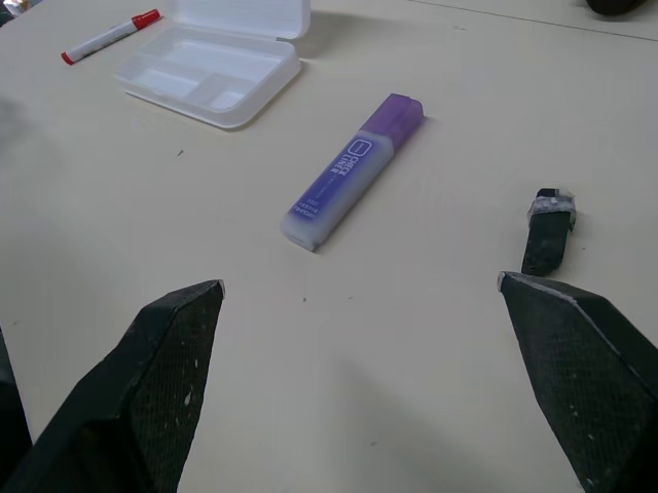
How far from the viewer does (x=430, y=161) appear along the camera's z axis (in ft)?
0.78

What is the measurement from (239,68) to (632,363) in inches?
14.59

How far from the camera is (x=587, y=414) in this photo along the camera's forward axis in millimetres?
69

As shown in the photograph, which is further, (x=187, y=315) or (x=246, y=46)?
(x=246, y=46)

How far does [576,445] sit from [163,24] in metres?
0.58

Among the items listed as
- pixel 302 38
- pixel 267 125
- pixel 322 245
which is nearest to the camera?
pixel 322 245

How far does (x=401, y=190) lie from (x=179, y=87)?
0.822ft

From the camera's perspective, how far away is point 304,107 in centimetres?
30.3

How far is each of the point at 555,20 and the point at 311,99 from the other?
0.18 m

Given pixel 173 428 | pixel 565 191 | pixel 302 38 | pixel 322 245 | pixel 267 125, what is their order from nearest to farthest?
1. pixel 173 428
2. pixel 565 191
3. pixel 322 245
4. pixel 267 125
5. pixel 302 38

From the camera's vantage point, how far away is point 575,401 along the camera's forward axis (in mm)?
72

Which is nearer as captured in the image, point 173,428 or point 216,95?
point 173,428

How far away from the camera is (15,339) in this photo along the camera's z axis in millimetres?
253

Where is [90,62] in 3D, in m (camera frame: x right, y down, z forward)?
(-0.289, -0.227, 0.494)

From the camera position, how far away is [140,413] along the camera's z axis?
0.06 m

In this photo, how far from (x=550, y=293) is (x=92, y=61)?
1.911 feet

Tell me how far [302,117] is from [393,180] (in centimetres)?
9.9

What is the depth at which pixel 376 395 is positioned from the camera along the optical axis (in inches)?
6.58

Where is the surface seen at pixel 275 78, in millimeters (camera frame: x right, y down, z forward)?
(-41, -134, 322)

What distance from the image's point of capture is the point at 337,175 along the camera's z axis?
22.8 cm

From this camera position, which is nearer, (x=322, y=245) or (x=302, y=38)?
(x=322, y=245)

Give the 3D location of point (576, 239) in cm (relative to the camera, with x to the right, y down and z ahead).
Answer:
(11.2, -0.3, 18.2)

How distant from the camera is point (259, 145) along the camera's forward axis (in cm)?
29.1
